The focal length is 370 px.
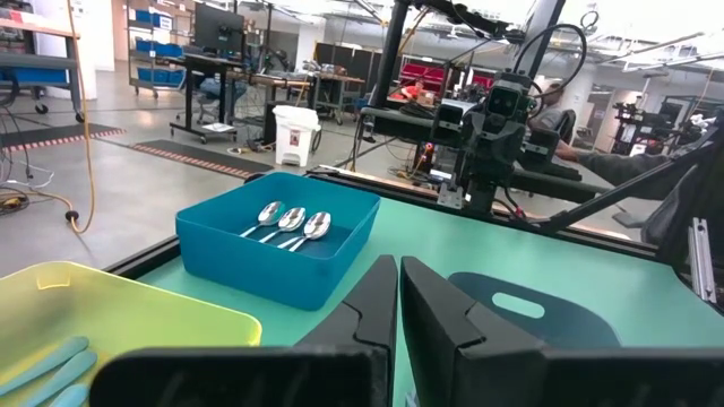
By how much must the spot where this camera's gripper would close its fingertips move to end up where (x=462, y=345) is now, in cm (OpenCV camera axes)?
(0.6, 0.3, -5.1)

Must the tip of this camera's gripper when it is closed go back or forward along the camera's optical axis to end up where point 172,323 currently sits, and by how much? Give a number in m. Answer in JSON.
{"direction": "forward", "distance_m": 0.161}

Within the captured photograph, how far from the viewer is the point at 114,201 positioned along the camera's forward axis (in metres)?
2.47

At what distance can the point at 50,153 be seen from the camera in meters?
3.07

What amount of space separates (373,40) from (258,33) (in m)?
1.59

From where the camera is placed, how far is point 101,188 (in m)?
2.64

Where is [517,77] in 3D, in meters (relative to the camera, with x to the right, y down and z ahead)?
(0.261, -0.222, 0.626)

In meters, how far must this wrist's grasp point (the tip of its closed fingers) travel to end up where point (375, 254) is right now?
0.42

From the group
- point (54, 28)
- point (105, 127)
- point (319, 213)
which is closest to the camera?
point (319, 213)

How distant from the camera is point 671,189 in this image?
0.68 meters

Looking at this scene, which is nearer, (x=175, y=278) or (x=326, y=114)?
(x=175, y=278)

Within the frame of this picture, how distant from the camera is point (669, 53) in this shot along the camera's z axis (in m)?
4.25

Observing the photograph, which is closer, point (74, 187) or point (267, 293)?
point (267, 293)

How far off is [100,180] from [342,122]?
3.84 meters

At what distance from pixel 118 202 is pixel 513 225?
103.99 inches

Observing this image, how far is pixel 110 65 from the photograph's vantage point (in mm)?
5212

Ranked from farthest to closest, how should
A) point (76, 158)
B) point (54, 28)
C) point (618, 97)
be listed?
point (618, 97), point (54, 28), point (76, 158)

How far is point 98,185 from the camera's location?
267.5cm

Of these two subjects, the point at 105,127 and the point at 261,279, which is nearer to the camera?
the point at 261,279

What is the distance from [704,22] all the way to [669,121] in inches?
42.58

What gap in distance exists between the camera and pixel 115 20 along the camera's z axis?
5179 millimetres

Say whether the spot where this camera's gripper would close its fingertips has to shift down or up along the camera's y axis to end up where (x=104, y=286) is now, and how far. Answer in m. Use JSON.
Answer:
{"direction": "down", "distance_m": 0.041}

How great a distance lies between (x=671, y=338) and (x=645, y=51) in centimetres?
520.7

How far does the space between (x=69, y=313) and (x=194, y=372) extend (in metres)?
0.34

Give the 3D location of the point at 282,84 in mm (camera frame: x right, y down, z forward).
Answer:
(-1078, -1594, 4752)

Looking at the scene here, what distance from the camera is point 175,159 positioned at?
3.50 m

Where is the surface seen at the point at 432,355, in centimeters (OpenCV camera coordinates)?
(1.3, 3.0, 7.3)
